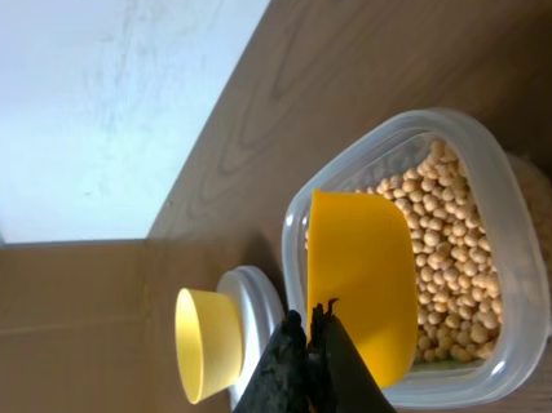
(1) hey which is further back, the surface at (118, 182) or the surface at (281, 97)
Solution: The surface at (118, 182).
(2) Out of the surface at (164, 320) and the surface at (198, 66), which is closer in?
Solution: The surface at (198, 66).
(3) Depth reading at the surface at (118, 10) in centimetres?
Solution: 45.9 centimetres.
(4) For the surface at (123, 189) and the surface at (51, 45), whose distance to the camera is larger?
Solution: The surface at (123, 189).
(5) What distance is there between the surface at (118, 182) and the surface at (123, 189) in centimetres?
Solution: 3.2 centimetres.
